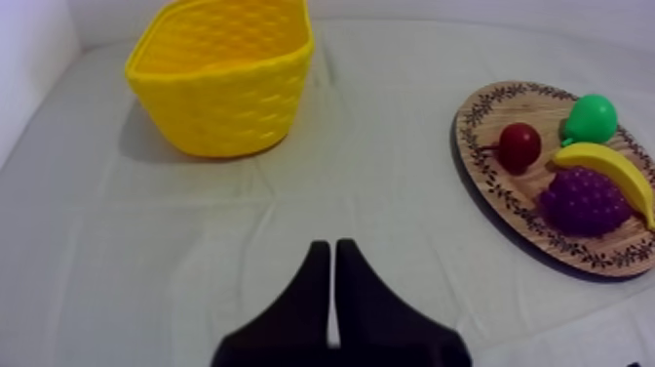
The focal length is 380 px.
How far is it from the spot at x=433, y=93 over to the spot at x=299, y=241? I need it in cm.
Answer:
29.1 cm
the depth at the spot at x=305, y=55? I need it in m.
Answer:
0.338 m
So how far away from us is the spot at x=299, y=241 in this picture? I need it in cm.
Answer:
33.5 cm
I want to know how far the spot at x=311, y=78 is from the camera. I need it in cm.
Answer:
51.5 cm
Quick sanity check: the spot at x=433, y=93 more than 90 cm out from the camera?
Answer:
No
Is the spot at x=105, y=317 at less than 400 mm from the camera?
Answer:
Yes
